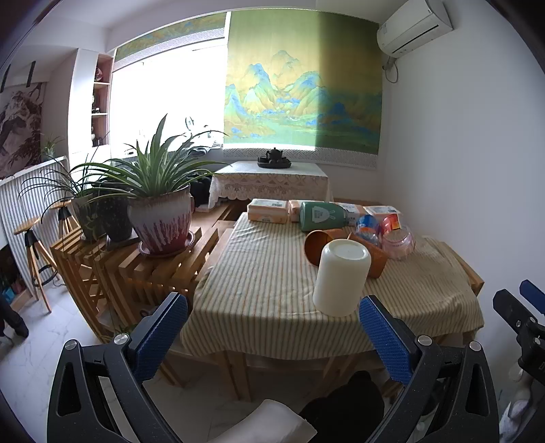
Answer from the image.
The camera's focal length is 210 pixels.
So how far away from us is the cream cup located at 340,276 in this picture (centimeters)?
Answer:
26 cm.
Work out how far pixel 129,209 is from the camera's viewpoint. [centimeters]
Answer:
37 cm.
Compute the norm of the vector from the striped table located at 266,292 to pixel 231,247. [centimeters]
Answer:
16 cm.
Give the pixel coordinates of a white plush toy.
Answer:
Not in the image.
